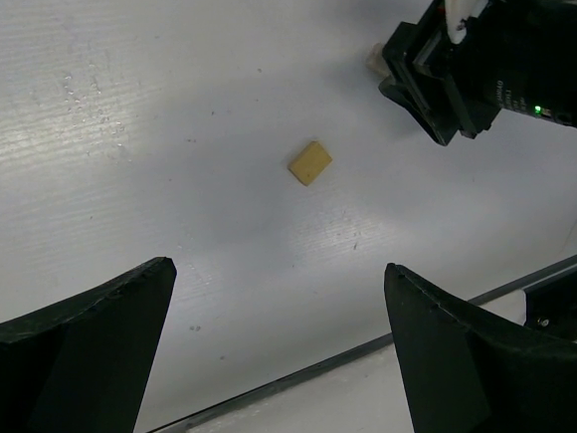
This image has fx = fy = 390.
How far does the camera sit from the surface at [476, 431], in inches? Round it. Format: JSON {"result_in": 3}
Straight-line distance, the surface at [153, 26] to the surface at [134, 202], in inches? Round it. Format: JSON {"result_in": 5}
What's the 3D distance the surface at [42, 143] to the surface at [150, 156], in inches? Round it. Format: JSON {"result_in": 3}
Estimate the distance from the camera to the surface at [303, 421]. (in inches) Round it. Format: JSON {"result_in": 16}
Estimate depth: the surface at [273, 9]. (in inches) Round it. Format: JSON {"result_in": 12}
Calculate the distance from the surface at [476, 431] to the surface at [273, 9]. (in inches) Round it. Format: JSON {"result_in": 12}
